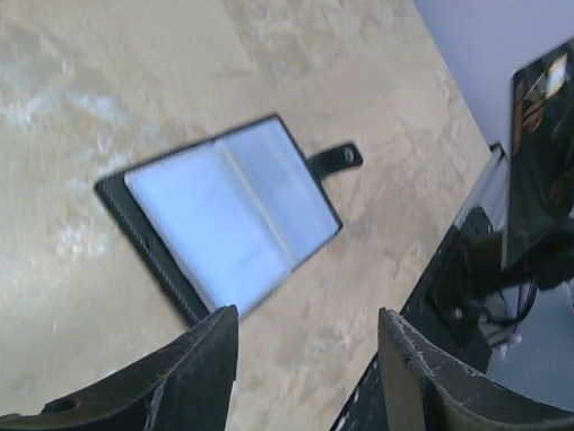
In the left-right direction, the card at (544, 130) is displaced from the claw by 0.092 m right.
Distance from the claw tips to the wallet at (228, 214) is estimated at 0.138 m.
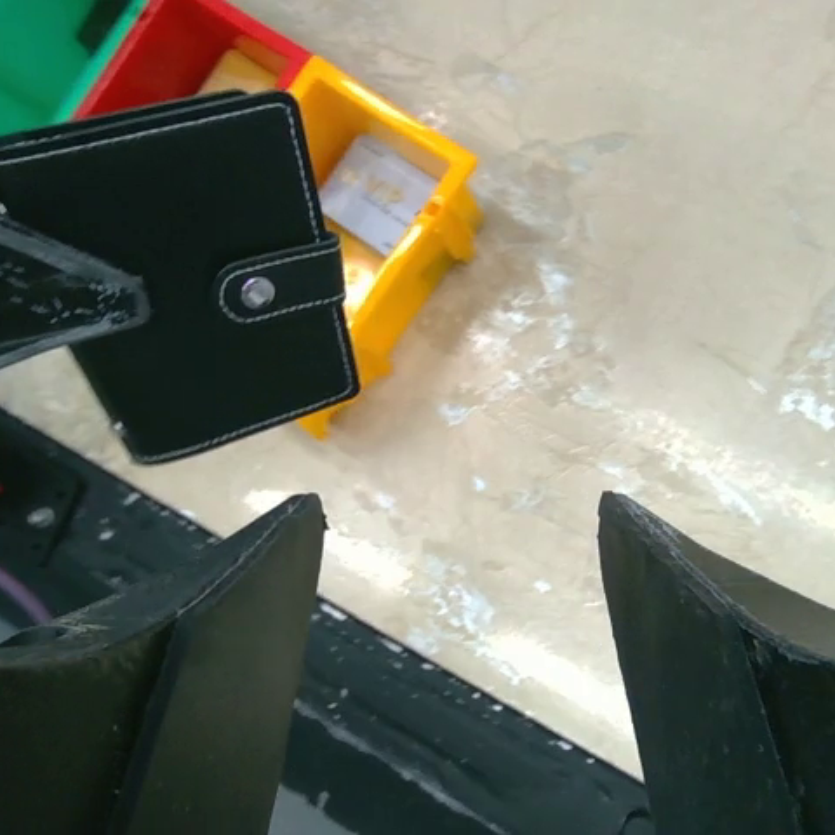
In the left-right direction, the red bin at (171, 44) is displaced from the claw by 0.183 m left.
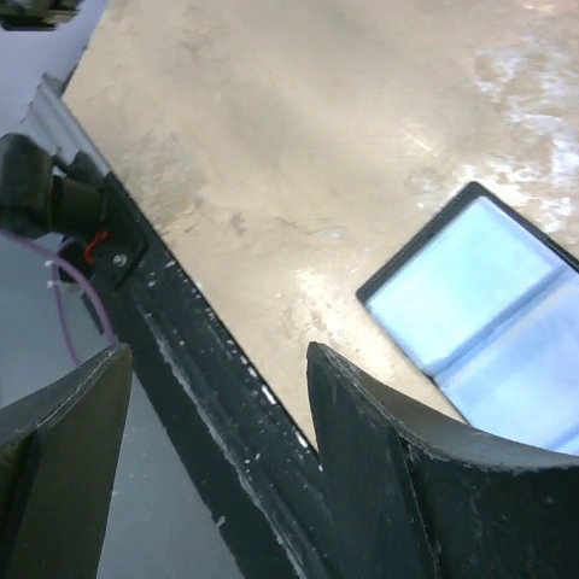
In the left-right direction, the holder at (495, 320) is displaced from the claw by 0.156 m right.
